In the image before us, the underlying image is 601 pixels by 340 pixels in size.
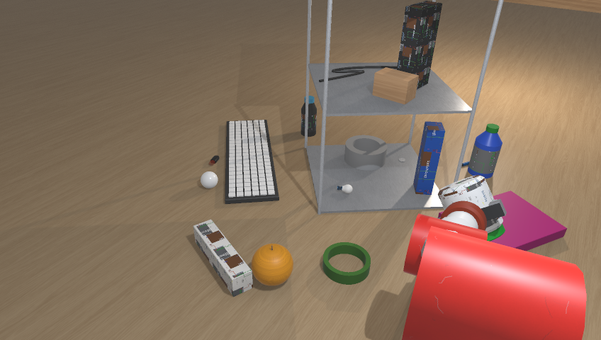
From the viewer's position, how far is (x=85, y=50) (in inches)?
80.32

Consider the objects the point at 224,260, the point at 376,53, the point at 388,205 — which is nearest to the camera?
the point at 224,260

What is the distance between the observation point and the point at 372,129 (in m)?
1.384

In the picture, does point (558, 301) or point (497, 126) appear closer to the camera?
point (558, 301)

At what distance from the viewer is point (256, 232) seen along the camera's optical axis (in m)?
0.949

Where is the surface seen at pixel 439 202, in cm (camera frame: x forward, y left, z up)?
(104.7, -33.7, -7.8)

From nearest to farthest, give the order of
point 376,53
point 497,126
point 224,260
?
point 224,260 → point 497,126 → point 376,53

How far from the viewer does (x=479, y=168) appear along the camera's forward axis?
3.740ft

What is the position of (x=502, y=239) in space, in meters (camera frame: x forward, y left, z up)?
(0.906, -0.426, -0.145)

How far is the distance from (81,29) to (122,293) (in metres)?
2.053

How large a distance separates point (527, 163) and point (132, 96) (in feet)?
4.388

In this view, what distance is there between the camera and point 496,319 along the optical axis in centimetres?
25.9

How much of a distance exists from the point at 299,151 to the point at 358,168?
0.193 meters

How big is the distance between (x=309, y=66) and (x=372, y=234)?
465 mm

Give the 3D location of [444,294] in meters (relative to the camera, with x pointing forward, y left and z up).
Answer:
(0.270, -0.090, -0.078)

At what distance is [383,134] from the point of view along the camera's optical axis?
1.356 metres

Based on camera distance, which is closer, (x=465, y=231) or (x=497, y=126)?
(x=465, y=231)

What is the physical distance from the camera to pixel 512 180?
1.143 metres

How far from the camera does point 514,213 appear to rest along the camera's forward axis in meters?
0.981

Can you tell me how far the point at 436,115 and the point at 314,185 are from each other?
0.628 m

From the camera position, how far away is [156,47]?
209.7cm

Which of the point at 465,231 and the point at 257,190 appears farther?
the point at 257,190

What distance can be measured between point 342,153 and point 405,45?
0.394 m
